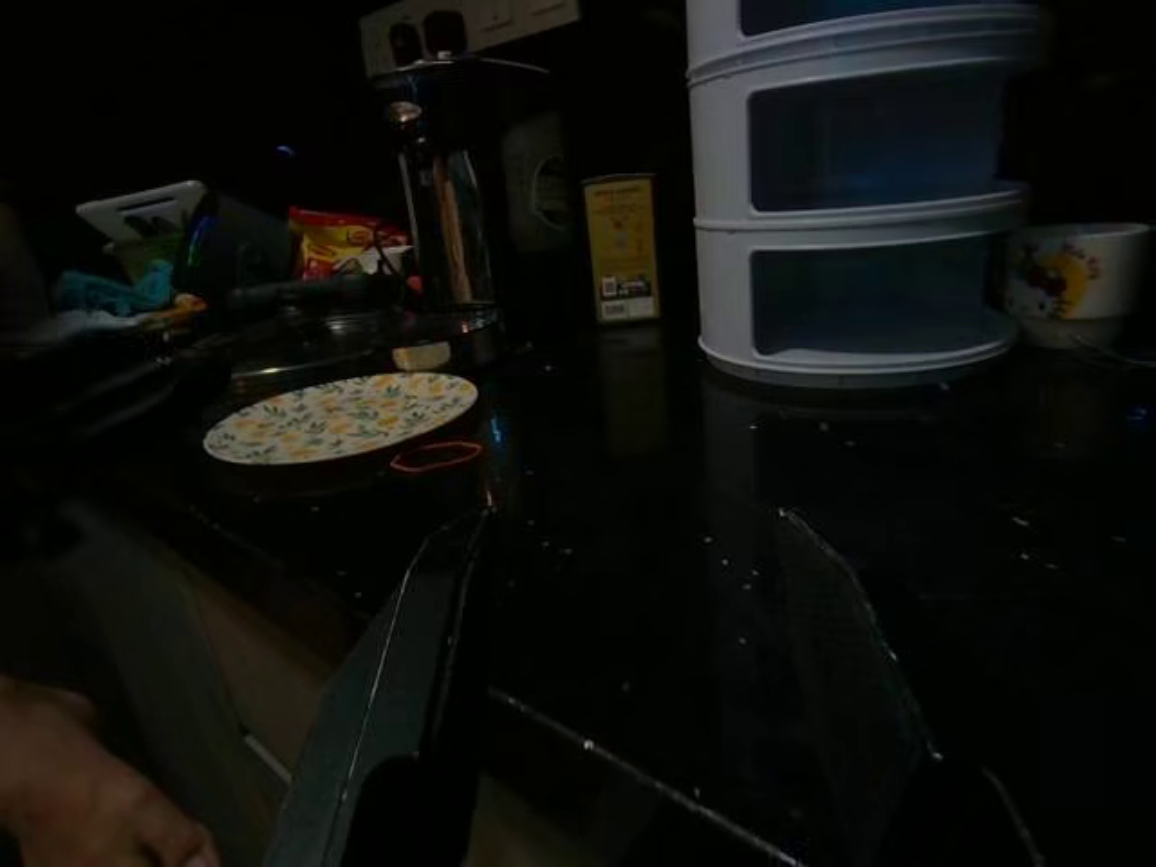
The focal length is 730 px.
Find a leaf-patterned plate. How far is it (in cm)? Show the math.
Location: (363, 414)
Edges: (203, 444), (475, 394)
Size in the image = √((475 - 203)² + (444 - 394)²) = 277 px
Physical size ≈ 18.5 cm
Distance = focal length · physical size / size in the image = 730 · 18.5 / 277 = 48.8 cm
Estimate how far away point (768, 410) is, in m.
0.47
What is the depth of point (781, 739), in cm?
20.6
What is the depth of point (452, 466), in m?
0.43
